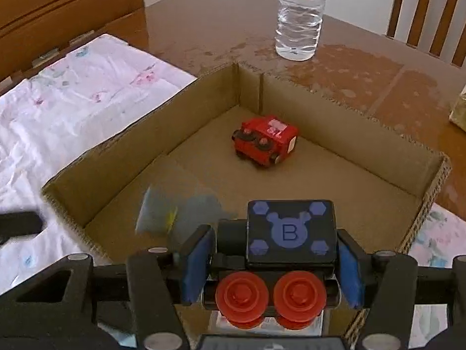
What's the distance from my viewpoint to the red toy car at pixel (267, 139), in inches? About 14.0 in
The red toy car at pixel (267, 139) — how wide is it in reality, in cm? About 5.8 cm
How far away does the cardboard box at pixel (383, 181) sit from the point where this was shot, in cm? About 36.2 cm
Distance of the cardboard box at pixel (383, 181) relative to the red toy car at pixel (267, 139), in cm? About 12.5 cm
